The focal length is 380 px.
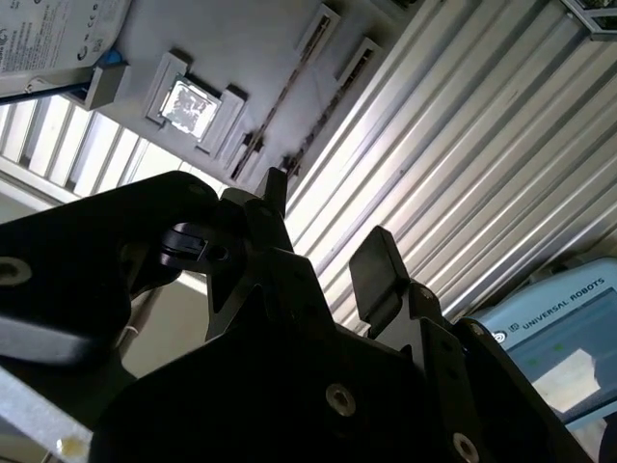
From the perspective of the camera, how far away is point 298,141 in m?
0.310

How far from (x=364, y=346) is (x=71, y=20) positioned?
0.787ft

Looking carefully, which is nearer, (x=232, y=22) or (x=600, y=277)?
(x=232, y=22)

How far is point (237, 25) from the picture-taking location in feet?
0.885

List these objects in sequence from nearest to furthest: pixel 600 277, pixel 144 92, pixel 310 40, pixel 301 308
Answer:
1. pixel 301 308
2. pixel 310 40
3. pixel 144 92
4. pixel 600 277

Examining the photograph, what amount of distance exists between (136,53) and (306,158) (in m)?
0.149

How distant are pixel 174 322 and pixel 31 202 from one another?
184 millimetres

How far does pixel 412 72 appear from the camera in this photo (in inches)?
11.43

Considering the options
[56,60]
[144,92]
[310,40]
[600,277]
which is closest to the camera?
[56,60]

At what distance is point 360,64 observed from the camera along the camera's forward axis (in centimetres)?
26.5

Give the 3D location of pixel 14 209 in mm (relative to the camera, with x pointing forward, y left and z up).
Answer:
(352, 273, 20)

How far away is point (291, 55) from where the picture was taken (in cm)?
27.9

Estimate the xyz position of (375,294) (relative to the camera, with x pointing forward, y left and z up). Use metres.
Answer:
(0.134, -0.024, -0.022)

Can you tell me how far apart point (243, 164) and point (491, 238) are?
240 millimetres

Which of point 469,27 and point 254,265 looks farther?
point 469,27

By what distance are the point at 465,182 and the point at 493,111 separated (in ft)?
0.203

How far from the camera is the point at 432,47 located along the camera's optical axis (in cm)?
28.2

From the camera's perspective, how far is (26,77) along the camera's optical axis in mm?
204

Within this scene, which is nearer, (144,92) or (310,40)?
(310,40)

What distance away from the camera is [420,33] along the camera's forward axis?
0.909 ft

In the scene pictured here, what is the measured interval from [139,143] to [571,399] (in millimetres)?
518

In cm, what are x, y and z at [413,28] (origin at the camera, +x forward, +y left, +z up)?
(27.6, -7.7, 14.7)

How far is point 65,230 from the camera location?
0.076 meters
